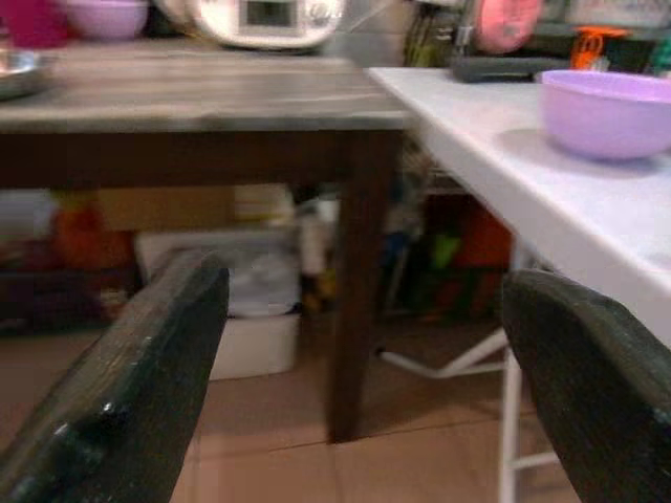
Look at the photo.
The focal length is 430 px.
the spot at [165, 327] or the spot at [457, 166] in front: the spot at [165, 327]
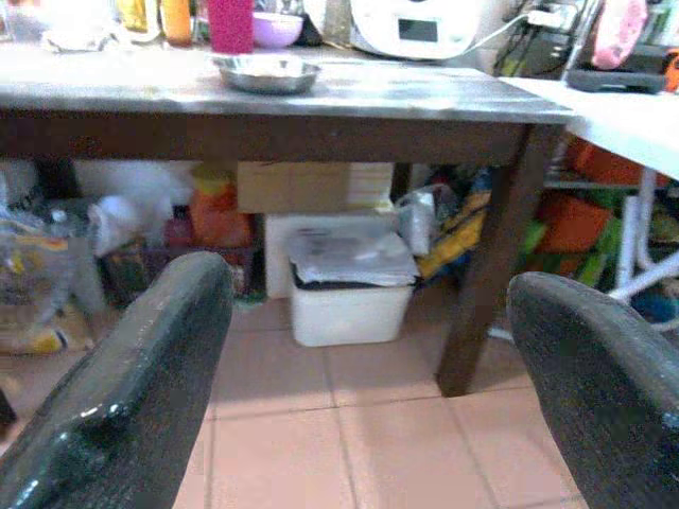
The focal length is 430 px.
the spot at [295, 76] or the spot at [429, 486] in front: the spot at [295, 76]
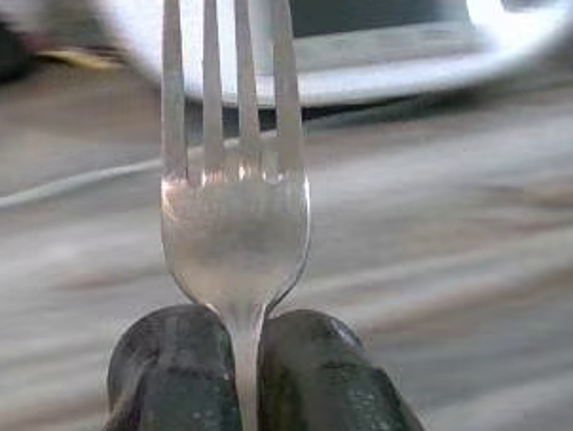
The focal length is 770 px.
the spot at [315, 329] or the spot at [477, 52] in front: the spot at [315, 329]
